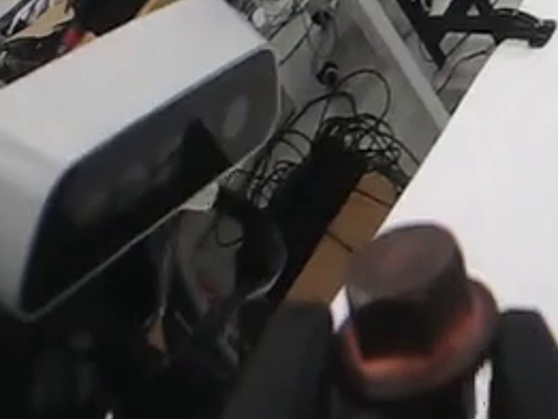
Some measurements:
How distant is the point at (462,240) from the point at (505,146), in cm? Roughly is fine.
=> 8 cm.
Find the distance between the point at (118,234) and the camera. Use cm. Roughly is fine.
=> 19 cm.
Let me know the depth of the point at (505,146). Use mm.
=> 702 mm.
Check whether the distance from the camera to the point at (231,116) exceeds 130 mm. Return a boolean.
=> True
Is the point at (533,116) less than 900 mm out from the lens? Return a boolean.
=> True
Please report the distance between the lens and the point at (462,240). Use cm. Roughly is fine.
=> 67 cm.
